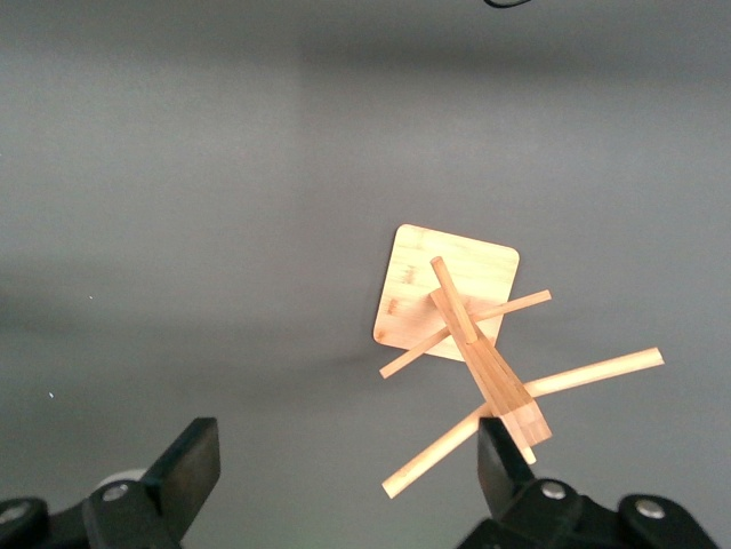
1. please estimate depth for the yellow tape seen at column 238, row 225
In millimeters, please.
Not in view
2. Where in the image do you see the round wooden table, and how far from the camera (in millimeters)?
Can't see any round wooden table
3. At which pixel can you see the wooden rack, and how far away, in millimeters?
column 463, row 337, 374 mm
4. please estimate depth for pixel column 551, row 78
In millimeters, please.
Roughly 538 mm
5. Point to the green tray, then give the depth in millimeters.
Green tray not found
